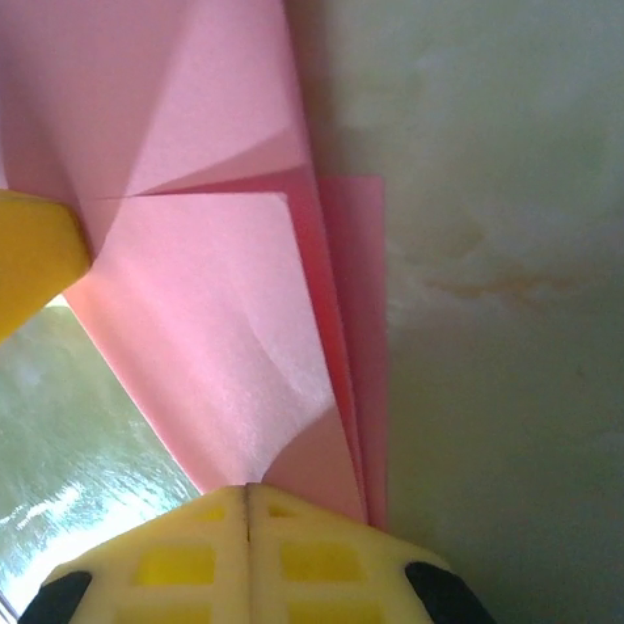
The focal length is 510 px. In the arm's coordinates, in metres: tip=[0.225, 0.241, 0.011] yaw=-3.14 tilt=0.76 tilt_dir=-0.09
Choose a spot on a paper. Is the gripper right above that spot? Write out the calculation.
Paper: pixel (235, 336)
Spot straight below the gripper: (255, 503)
Gap right in the image ≈ -0.003 m
Gap up in the image ≈ 0.034 m
Image right, in the arm's axes = (cos(yaw), sin(yaw)) = (cos(-3.14), sin(-3.14)) = (-1.000, -0.002)
Image up, in the arm's axes = (-sin(yaw), cos(yaw)) = (0.002, -1.000)
Move = gap right × image right + gap up × image up = -0.003 × (-1.000, -0.002) + 0.034 × (0.002, -1.000) = (0.003, -0.034) m
Goal = tip + move = (0.225, 0.241) + (0.003, -0.034) = (0.228, 0.207) m
Length of the move = √(0.003² + (-0.034)²) = 0.034 m
Lined up (within 0.02 m)? 0.034 ≥ 0.02, so no
